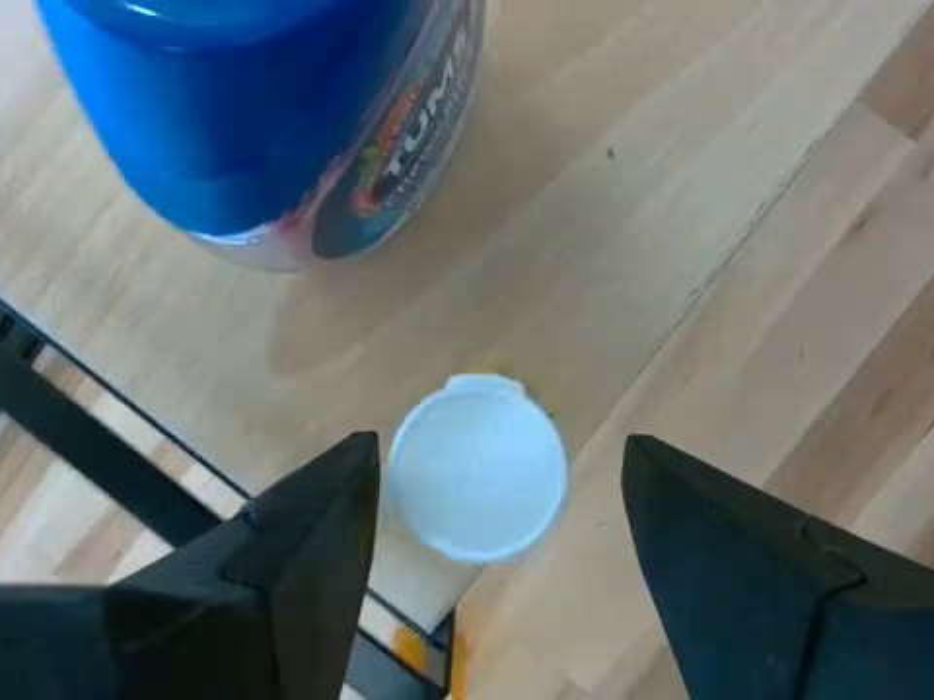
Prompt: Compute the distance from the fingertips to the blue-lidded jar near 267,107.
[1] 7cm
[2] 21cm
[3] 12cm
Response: [1]

